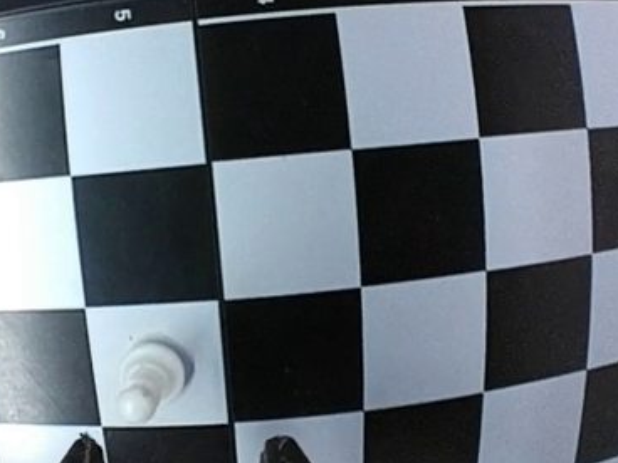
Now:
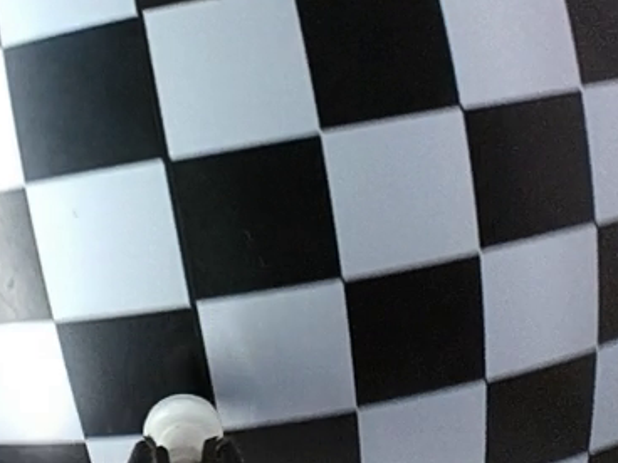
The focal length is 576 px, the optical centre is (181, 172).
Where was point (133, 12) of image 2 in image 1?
[202, 160]
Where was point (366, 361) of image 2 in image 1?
out of view
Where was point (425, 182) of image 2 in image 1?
[446, 332]
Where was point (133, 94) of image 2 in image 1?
[196, 238]
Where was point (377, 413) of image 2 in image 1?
out of view
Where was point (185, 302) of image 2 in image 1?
[224, 422]
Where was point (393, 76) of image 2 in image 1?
[431, 240]
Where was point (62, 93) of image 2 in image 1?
[128, 228]
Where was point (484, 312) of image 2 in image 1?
[480, 440]
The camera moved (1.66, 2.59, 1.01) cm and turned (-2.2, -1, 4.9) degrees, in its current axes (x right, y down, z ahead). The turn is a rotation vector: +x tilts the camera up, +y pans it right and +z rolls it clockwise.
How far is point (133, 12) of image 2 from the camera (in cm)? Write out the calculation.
Same point in image 1: (202, 160)
Lens distortion: small
With the camera's turn undone = (202, 160) rotated by (2.2, 1, -4.9) degrees = (210, 136)
Shift in y = 136 - 12 = 124 px
Pixels from centre = 136 - 172 = -36 px
Depth = (focal length · move down - pixels from centre · move ahead) / shift = (576 · 2.59 - (-36) · 1.01) / 124 = (1491.84 - (-36.36)) / 124 = 1528.2 / 124 = 12.3 cm
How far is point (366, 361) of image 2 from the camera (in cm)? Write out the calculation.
Same point in image 1: out of view, so can't triangulate
Depth ≈ 11.8 cm
